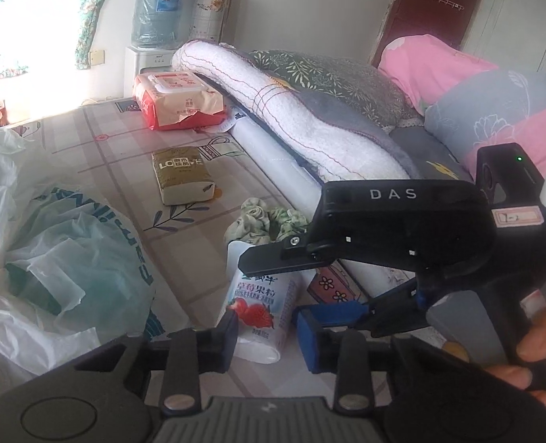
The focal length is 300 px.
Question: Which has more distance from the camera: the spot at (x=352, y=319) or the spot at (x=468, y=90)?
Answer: the spot at (x=468, y=90)

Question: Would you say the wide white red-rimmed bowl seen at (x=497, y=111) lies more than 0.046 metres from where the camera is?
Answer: This image doesn't seem to have a wide white red-rimmed bowl in it.

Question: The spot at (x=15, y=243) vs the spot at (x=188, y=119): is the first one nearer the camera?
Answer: yes

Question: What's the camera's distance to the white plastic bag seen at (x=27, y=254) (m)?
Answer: 0.111 metres

